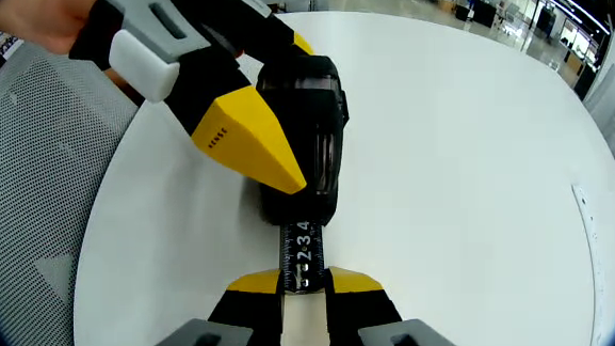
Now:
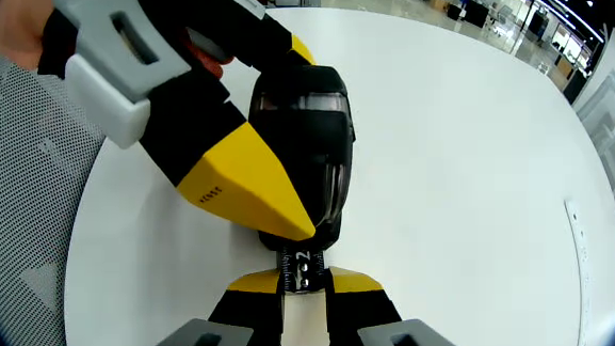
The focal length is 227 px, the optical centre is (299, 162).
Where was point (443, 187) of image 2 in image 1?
[447, 172]
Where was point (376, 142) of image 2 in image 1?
[380, 131]
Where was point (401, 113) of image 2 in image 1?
[404, 105]
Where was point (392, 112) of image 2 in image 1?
[396, 104]
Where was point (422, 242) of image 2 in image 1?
[427, 223]
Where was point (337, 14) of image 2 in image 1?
[343, 16]
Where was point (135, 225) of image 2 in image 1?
[151, 210]
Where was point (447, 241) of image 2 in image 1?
[452, 223]
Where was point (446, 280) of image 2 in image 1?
[452, 261]
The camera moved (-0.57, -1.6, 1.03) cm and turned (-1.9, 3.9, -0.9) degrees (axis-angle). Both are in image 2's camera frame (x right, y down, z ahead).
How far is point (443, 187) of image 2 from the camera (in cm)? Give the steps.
In image 1: (447, 172)
Lens distortion: too large to triangulate
Estimated depth ≈ 15.6 cm
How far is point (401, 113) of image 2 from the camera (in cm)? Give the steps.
In image 1: (404, 105)
Lens distortion: too large to triangulate
Estimated depth ≈ 20.0 cm
